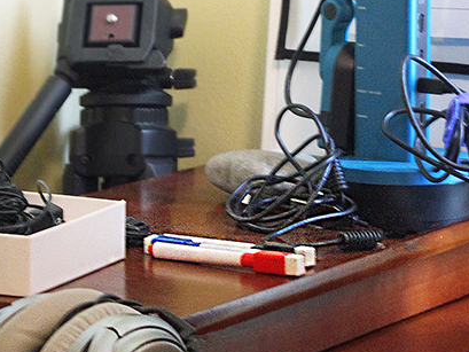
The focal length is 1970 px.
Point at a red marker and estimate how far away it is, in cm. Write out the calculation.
Pixel: (229, 257)
Edges: (143, 247), (305, 266)
Span in the image = √((305 - 143)² + (266 - 247)²) = 163 px
Physical span ≈ 9.9 cm
Depth = focal length · physical span / span in the image = 1970 · 9.9 / 163 = 119.7 cm
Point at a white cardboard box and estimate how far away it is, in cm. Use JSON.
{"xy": [17, 251], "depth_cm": 109.5}
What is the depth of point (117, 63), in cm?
152.4
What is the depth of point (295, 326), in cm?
118.7
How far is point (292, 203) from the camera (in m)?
1.312
